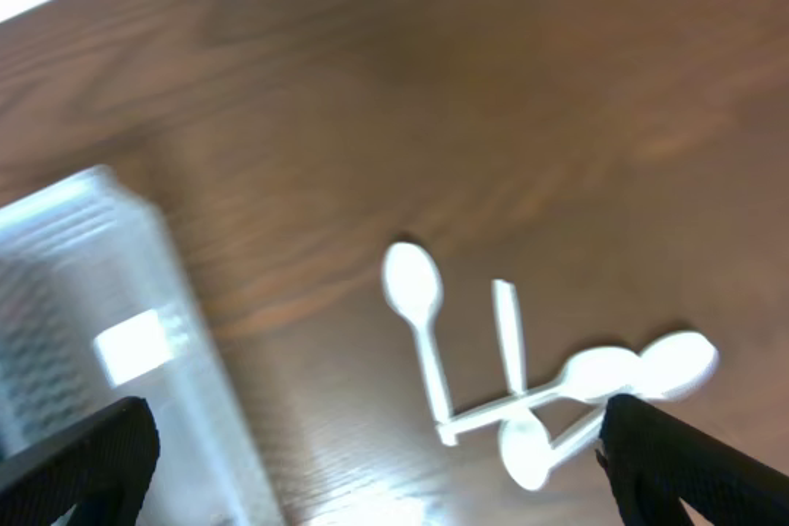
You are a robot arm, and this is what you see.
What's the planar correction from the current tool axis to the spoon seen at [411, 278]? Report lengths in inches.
right 1.3 in, then down 4.2 in
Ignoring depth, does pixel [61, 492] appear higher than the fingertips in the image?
no
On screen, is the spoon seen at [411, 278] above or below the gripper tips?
above
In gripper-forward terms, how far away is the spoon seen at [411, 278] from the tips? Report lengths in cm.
28.1 cm
